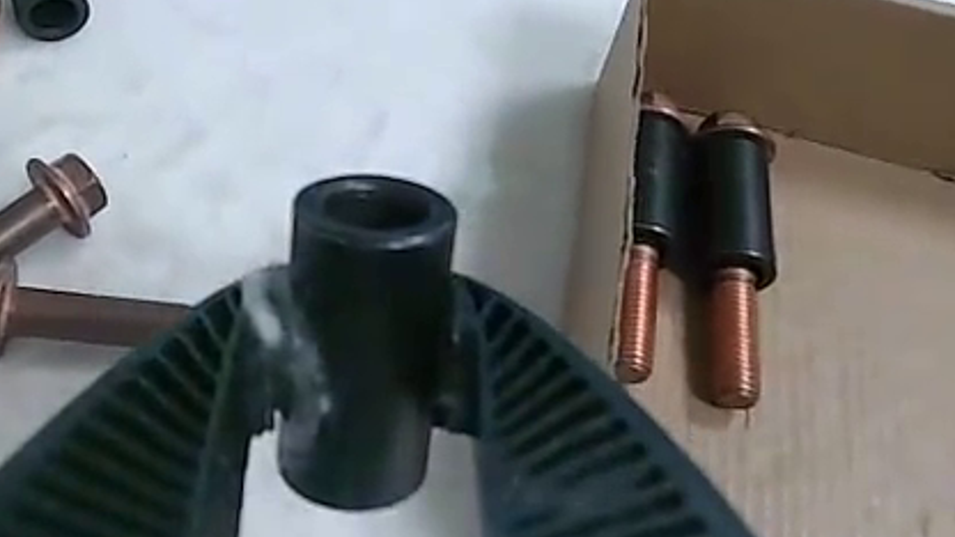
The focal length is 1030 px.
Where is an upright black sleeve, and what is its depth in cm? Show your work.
Position in the image: (370, 324)
Edge pixels: (311, 340), (449, 347)
Apparent size = sqrt((449 - 311)**2 + (347 - 340)**2) = 138 px
Physical size ~ 1.7 cm
Distance = focal length * physical size / apparent size = 1030 * 1.7 / 138 = 12.7 cm
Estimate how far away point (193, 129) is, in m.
0.265
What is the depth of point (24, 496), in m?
0.091
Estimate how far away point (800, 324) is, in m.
0.249
